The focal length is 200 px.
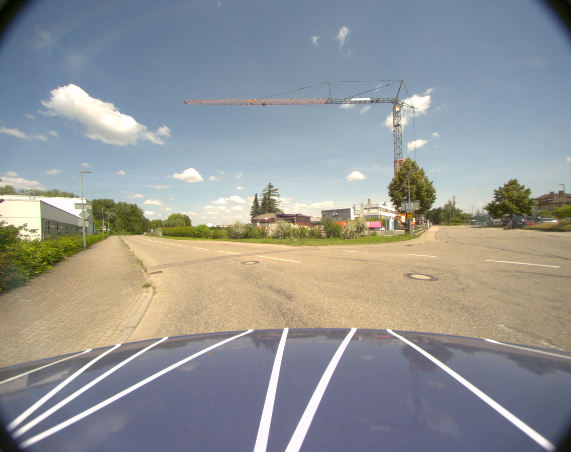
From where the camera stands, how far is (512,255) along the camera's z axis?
8.98 metres

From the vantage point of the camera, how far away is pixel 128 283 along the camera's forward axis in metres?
6.20

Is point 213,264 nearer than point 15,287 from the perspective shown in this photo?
No

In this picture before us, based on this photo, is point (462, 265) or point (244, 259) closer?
point (462, 265)

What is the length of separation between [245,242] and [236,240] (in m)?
2.74

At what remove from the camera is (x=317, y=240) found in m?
20.4

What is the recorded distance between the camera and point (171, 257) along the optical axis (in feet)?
40.9

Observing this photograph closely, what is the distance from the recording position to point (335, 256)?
34.6ft

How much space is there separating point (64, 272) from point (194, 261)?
15.1 ft

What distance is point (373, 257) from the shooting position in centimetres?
971

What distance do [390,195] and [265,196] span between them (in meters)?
50.1

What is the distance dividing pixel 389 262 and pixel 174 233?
1894 inches

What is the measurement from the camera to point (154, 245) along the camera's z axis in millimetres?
21540

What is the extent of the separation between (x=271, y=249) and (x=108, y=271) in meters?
9.20

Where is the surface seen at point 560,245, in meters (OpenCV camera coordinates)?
(15.04, 0.96, 11.01)

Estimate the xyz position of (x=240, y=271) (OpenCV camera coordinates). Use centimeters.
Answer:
(-171, 160, 745)

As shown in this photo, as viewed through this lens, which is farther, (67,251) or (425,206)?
(425,206)

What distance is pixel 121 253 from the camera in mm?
14335

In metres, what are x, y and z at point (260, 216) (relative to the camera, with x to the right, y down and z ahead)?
(-8.79, -3.89, 68.65)

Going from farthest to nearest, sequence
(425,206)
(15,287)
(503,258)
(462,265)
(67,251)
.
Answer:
(425,206) > (67,251) > (503,258) > (462,265) > (15,287)

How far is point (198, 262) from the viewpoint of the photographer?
9.89 m

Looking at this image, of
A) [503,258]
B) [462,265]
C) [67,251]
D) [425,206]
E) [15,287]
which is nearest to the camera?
[15,287]

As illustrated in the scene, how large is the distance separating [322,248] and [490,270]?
9413 millimetres
